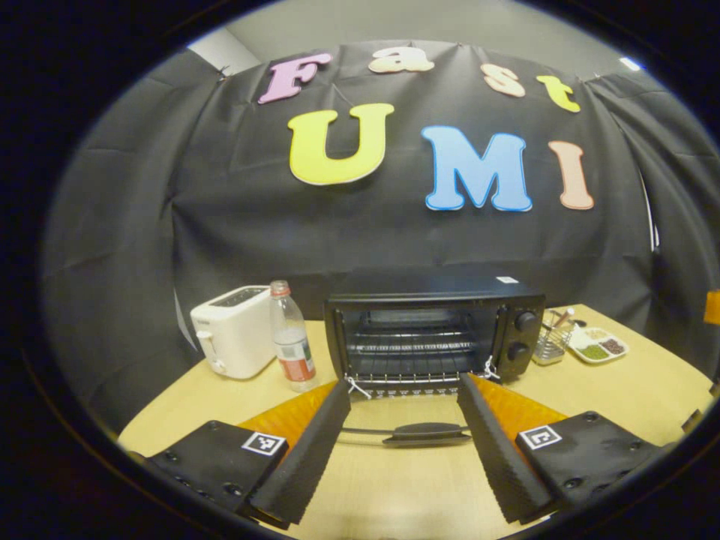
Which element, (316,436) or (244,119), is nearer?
(316,436)

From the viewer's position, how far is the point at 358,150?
25.83 inches

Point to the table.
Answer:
[635,390]

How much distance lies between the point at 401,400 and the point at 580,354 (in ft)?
1.372

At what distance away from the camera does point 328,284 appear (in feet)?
2.458

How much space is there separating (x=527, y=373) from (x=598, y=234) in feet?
2.498

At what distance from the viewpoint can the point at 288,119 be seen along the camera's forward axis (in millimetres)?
656

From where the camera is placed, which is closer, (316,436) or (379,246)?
(316,436)

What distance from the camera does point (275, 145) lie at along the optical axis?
2.197 feet

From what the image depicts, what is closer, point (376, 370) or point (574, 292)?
point (376, 370)

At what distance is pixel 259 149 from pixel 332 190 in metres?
0.333

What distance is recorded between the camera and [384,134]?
25.22 inches

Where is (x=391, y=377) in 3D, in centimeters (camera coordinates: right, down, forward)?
(5.0, 21.5, 38.0)

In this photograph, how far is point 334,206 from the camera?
69.8 centimetres

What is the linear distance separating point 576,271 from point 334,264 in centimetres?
88.5

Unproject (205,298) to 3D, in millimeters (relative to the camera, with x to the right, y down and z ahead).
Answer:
(-599, 119, 780)

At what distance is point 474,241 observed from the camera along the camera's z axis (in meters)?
0.674

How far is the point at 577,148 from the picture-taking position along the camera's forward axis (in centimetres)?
53.5
